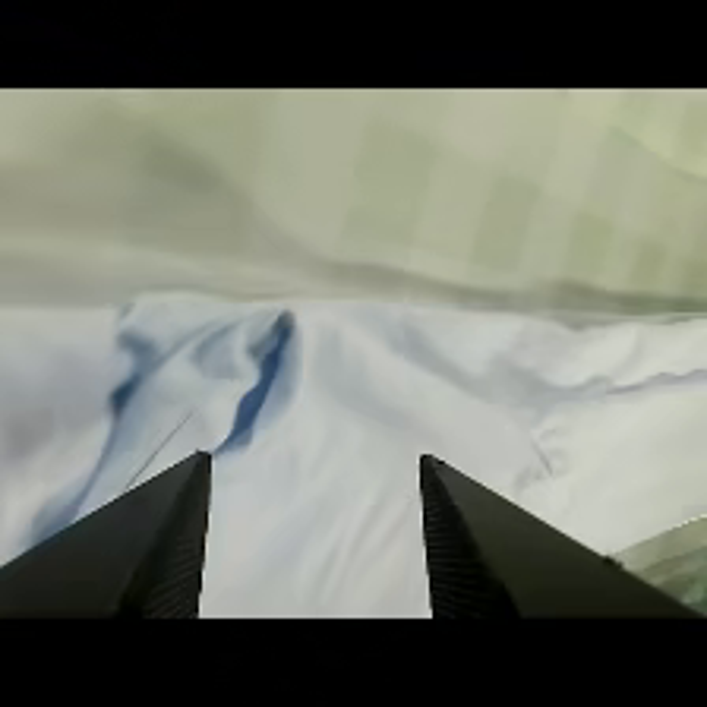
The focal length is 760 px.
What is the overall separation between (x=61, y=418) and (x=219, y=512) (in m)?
0.073

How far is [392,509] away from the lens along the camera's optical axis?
1.105 ft

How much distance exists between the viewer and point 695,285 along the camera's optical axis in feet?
1.609

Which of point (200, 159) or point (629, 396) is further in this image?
point (629, 396)

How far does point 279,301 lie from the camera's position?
0.255 metres

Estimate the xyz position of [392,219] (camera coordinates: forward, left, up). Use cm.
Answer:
(28.0, -2.3, 5.4)

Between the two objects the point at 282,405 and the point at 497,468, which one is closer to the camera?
the point at 282,405

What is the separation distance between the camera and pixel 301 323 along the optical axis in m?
0.265

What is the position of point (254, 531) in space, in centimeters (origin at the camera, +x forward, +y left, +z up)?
(28.0, 2.8, -6.1)

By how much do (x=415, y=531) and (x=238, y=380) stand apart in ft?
0.469

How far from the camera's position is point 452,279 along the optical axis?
12.40 inches

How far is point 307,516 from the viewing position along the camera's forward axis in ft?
0.978

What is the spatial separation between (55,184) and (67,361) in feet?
0.159

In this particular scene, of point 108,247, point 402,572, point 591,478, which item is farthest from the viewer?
point 591,478

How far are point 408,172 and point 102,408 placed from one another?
13.8 centimetres

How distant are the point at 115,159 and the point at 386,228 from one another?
112 mm

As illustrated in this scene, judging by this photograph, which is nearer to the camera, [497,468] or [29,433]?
[29,433]

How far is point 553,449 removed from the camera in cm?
42.6

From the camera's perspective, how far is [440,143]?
28.3 centimetres

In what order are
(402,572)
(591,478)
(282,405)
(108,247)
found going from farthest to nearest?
(591,478) > (402,572) > (282,405) > (108,247)

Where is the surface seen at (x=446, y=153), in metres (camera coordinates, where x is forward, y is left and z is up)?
(0.287, -0.044, 0.081)

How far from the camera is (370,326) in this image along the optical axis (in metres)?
0.289

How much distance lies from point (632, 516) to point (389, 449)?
0.297m
